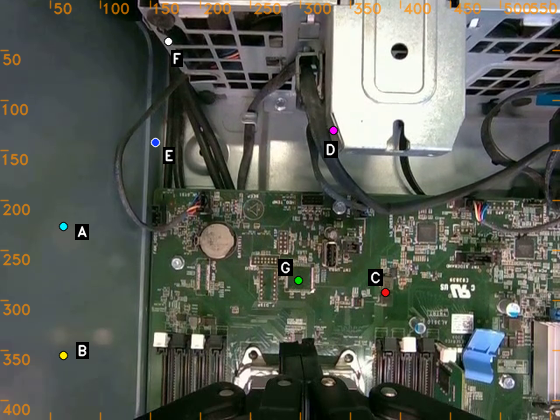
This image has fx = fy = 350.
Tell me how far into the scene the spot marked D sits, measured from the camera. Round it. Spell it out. Thirteen centimetres.
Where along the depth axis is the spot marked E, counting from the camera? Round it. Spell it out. Twenty-one centimetres.
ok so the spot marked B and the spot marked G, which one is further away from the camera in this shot The spot marked G.
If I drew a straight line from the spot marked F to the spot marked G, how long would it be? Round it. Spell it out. Fourteen centimetres.
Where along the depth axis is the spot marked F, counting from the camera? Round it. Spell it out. Sixteen centimetres.
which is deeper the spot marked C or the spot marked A The spot marked C.
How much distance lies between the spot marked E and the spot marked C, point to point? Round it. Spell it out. Sixteen centimetres.
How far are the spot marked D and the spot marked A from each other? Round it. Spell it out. Eleven centimetres.
